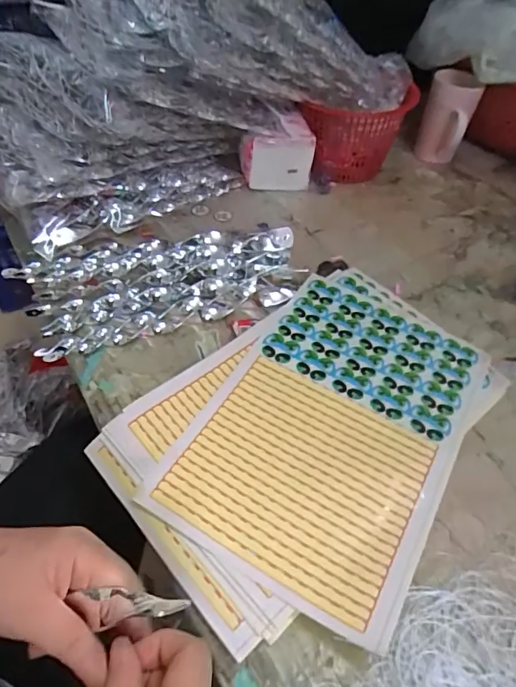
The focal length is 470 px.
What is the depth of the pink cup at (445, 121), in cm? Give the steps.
Opposite edges: (461, 70), (435, 163)
True size ≈ 16.4 cm
Size in the image = √((461 − 435)² + (163 − 70)²) = 97 px
Distance from the camera = focal length × true size ÷ size in the image = 470 × 16.4 ÷ 97 = 79.5 cm
